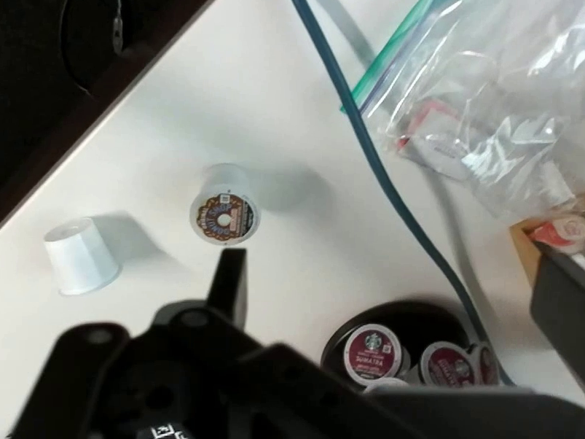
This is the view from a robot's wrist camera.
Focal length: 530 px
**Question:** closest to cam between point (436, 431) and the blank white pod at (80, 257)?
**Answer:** Point (436, 431).

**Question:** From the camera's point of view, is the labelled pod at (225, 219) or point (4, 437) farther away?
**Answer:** Point (4, 437).

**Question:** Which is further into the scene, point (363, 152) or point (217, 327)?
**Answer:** Point (363, 152).

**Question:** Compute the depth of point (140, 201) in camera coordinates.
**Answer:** 41.2 cm.

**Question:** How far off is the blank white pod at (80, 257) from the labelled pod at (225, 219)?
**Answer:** 12.0 cm.

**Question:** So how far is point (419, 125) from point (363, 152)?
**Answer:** 5.5 cm.

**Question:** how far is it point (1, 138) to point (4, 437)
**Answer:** 93.4 cm.

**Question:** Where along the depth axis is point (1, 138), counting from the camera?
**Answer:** 127.6 cm.

